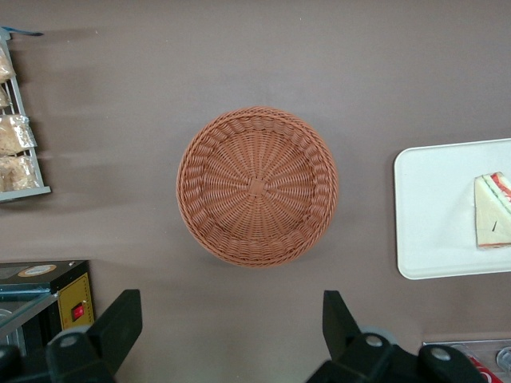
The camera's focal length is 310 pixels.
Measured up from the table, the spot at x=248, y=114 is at 2.3 in.
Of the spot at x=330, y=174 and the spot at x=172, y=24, the spot at x=172, y=24 is lower.
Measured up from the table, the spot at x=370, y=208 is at 0.0 in.
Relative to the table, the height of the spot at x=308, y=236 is 1.8 in.
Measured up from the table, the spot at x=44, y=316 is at 4.9 in.
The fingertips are 18.1 in off the table.
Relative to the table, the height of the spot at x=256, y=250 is 1.2 in.
